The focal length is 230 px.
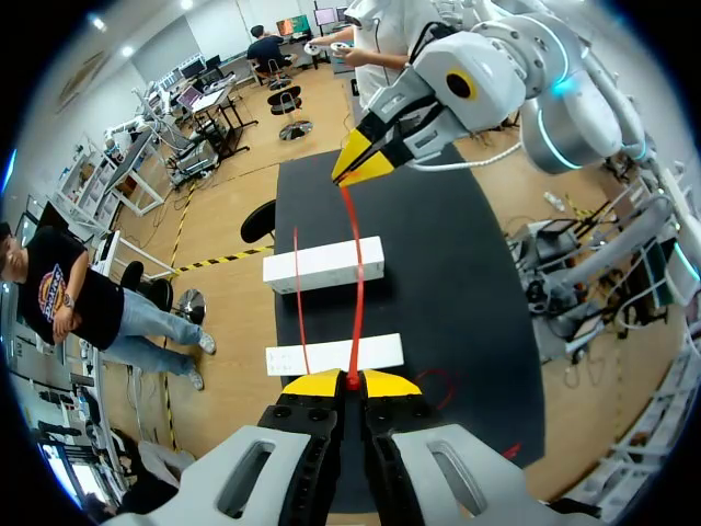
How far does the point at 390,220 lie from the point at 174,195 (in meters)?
2.789

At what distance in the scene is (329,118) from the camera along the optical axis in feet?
6.951

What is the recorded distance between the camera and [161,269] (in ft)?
5.516

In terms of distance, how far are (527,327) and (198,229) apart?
236.9 cm

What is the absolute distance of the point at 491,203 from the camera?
1.542m

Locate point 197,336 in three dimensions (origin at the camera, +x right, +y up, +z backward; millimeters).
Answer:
(-1088, -453, -1284)

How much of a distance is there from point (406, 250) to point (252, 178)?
6.186 feet

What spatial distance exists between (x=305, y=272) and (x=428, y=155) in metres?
0.382

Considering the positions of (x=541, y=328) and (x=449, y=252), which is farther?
(x=541, y=328)

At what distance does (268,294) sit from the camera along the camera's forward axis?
1.461 metres

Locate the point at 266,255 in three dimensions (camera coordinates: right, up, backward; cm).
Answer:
(-63.4, 10.9, -157.0)

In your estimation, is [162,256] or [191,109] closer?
[191,109]

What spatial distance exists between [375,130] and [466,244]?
0.529 m

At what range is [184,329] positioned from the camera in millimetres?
1163

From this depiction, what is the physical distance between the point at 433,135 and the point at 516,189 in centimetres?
201.6

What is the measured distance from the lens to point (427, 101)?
6.31 inches

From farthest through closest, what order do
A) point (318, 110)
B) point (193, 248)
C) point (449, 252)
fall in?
point (318, 110) → point (193, 248) → point (449, 252)

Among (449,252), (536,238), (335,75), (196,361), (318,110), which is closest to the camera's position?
(449,252)

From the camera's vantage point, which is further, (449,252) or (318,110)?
(318,110)

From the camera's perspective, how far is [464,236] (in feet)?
2.011

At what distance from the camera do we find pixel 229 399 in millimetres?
1212

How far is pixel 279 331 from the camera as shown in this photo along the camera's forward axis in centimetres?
57.3

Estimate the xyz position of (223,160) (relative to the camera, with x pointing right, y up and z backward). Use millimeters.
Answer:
(-1494, 1257, -2109)
